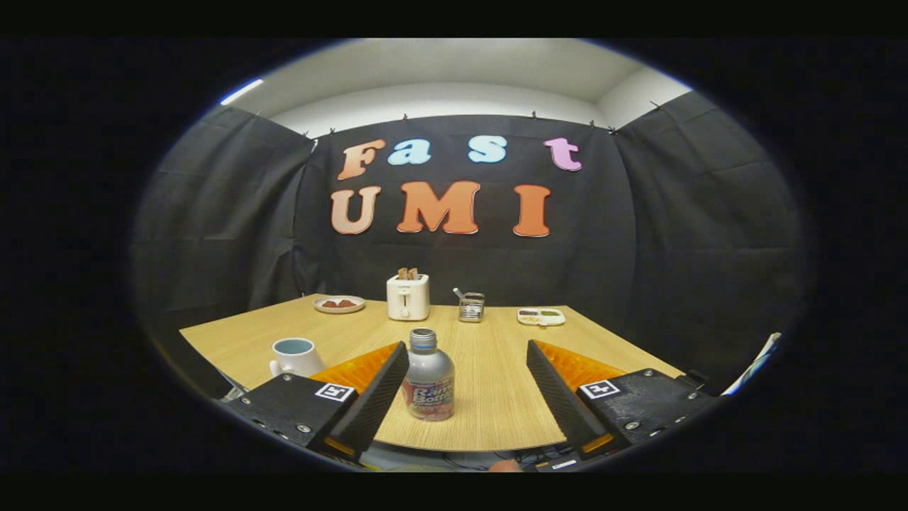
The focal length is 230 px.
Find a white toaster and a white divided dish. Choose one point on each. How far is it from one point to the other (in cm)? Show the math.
White toaster: pixel (408, 297), depth: about 78.4 cm
White divided dish: pixel (540, 316), depth: about 77.6 cm
Offset in the image plane: about 48.6 cm
Depth offset = 78.4 - 77.6 = 0.8 cm
Straight-line distance = sqrt(offset in the image plane^2 + depth offset^2) = sqrt(48.6^2 + 0.8^2) = 48.6 cm
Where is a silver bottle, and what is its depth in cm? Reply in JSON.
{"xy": [428, 376], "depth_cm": 23.3}
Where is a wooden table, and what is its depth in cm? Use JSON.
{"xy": [489, 384], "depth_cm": 37.7}
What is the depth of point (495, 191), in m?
1.01
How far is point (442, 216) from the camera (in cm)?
103.9
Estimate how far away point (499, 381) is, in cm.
38.6
